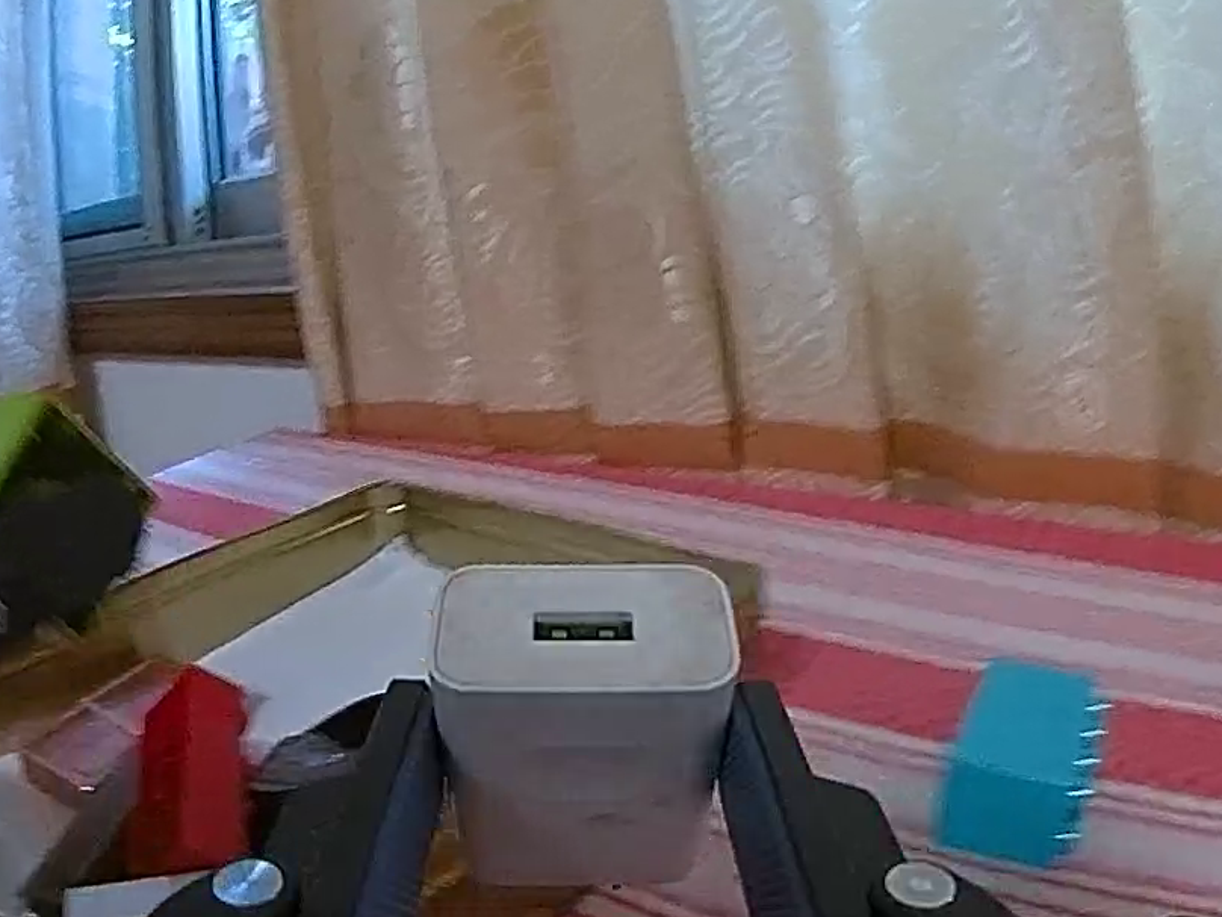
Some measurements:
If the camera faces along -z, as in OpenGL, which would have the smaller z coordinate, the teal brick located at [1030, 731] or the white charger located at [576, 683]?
the teal brick

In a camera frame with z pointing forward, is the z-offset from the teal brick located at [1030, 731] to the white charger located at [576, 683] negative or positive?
negative

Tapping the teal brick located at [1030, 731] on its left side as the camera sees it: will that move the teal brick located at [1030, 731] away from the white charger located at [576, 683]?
yes

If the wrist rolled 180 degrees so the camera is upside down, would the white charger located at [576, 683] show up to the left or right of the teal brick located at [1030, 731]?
right

